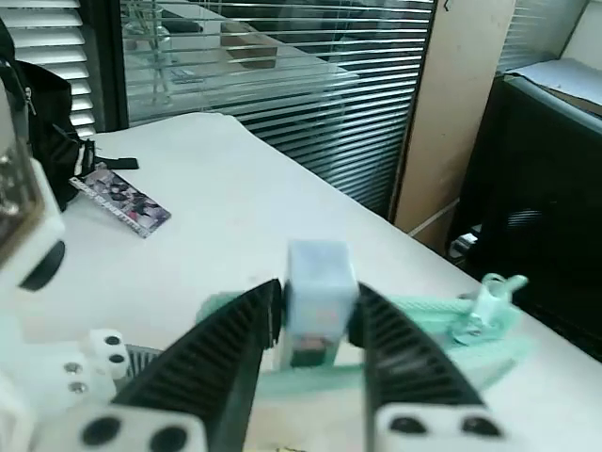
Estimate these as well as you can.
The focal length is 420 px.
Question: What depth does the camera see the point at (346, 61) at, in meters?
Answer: 0.930

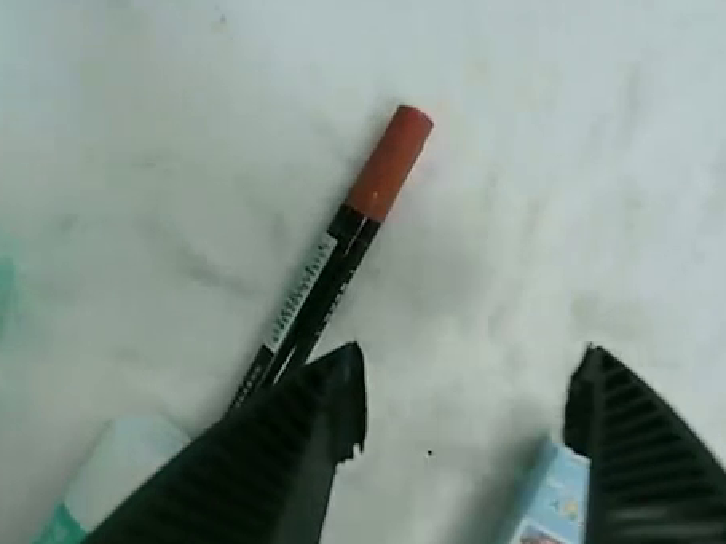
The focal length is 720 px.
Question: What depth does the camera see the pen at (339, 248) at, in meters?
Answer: 0.158

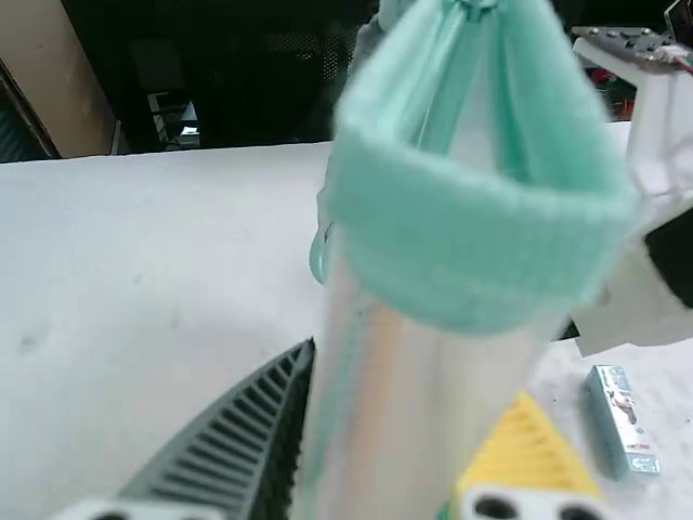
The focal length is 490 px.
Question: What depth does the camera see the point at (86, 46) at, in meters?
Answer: 1.231

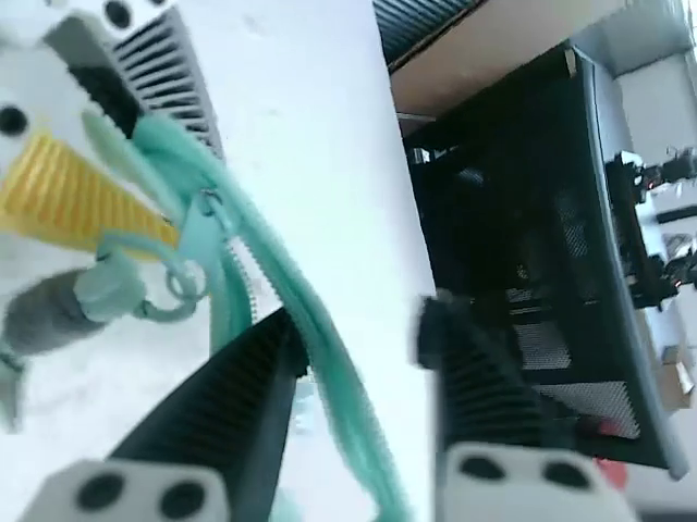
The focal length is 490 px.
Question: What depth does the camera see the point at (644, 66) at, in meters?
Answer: 1.156

